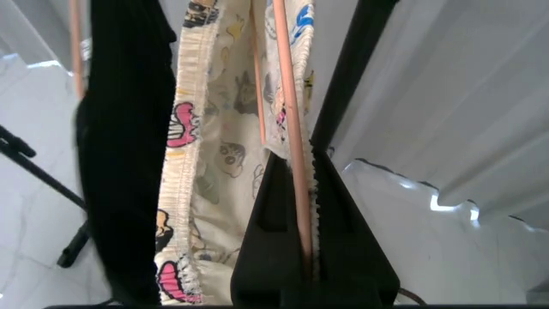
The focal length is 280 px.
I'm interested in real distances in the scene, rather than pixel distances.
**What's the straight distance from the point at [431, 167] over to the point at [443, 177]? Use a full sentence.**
The estimated distance from the point at [443, 177] to the point at [431, 167] is 7.3 cm.

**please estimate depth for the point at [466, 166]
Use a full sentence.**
In this image, the depth of the point at [466, 166] is roughly 108.9 cm.

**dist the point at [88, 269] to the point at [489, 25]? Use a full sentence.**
The real-world distance between the point at [88, 269] and the point at [489, 25] is approximately 146.8 cm.

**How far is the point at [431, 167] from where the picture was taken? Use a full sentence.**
The camera is separated from the point at [431, 167] by 118.8 cm.

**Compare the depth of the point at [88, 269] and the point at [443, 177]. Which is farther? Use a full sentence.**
Out of the point at [88, 269] and the point at [443, 177], the one further from the camera is the point at [443, 177].

